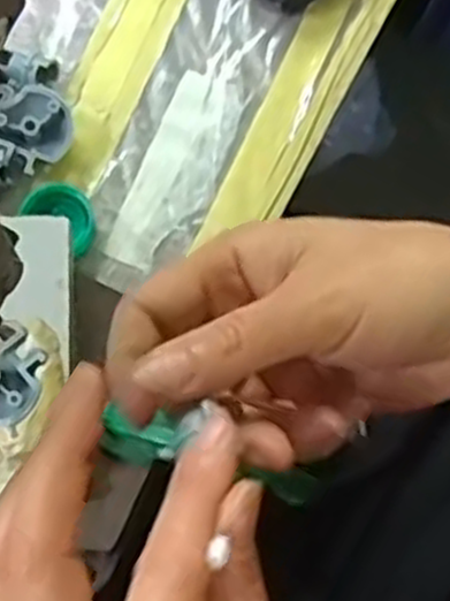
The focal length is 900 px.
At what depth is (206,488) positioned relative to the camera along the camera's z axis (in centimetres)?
22.8

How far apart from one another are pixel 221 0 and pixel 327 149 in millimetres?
399

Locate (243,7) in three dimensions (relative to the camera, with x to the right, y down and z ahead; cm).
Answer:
(0.9, -14.1, 42.8)

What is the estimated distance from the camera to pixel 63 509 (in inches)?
8.76

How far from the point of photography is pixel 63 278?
0.334 meters

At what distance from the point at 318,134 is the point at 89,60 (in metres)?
0.113

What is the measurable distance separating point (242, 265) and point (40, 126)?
15.3 centimetres

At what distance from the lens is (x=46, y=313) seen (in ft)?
1.085

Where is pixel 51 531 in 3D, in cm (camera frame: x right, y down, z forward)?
(-4.3, 5.6, 22.0)

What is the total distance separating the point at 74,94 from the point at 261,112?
8.8 centimetres

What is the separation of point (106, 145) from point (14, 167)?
4.4 cm

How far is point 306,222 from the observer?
0.943 feet

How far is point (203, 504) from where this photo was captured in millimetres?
225

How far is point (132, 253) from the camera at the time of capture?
397 mm

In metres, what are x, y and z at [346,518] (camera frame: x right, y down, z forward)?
(0.061, 0.110, 0.472)

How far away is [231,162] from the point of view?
412mm

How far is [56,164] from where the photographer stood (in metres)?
0.403

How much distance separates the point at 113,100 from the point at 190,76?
0.038 meters
